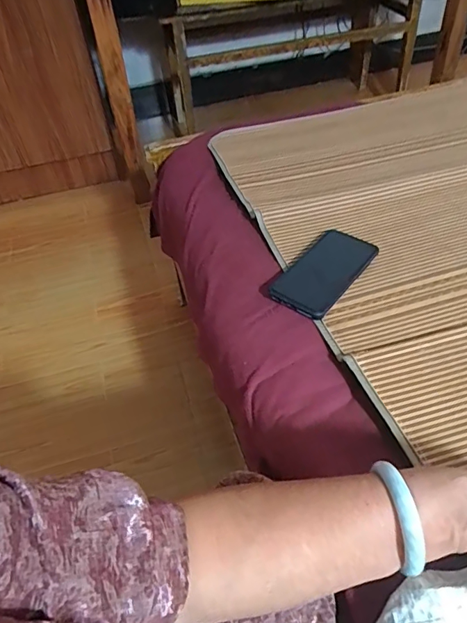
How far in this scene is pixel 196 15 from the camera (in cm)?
145.9

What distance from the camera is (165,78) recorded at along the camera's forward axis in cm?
206.1

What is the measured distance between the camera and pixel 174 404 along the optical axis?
1.008 metres

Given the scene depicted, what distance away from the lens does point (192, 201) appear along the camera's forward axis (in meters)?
0.771

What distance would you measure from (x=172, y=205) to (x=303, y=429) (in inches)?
20.55

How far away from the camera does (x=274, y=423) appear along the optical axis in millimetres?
477

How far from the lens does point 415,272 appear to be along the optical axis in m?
0.595

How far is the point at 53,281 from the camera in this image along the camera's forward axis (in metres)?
1.363

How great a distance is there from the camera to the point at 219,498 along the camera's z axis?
330 mm

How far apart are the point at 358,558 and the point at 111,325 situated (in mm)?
1002

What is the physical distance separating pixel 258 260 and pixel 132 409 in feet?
1.831

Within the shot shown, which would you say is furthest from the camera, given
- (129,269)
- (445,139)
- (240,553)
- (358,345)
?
(129,269)

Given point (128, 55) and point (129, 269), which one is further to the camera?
point (128, 55)

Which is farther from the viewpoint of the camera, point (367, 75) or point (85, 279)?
point (367, 75)

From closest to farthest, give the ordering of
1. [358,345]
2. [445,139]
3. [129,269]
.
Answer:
[358,345]
[445,139]
[129,269]

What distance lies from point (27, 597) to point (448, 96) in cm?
109.5

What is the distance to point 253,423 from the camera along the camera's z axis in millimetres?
501

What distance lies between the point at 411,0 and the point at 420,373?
1650 millimetres

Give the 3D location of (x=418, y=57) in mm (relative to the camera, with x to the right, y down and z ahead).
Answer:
(724, -997, 1782)

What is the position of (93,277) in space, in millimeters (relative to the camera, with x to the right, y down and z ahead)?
(-419, -103, 1360)

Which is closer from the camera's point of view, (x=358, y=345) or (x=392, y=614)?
(x=392, y=614)

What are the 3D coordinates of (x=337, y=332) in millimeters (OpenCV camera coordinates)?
(122, 24, 533)

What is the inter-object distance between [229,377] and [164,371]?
53.6 cm
